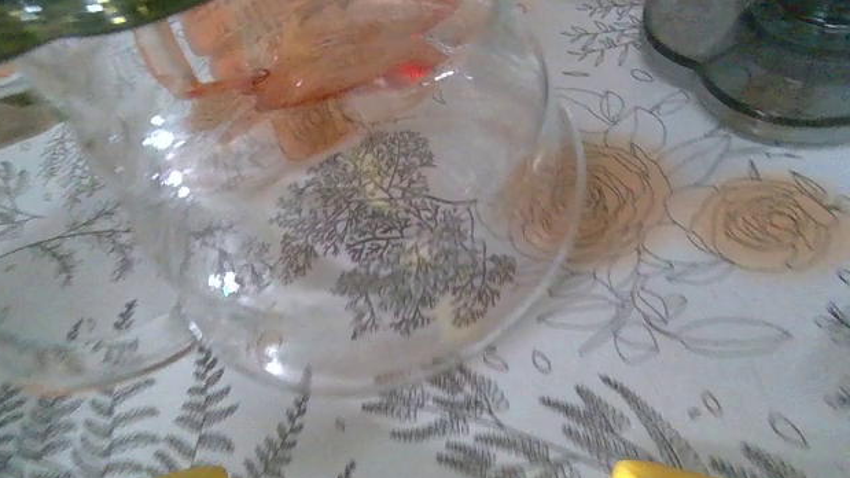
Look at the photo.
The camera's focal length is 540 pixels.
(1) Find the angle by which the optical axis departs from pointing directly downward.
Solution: ~39°
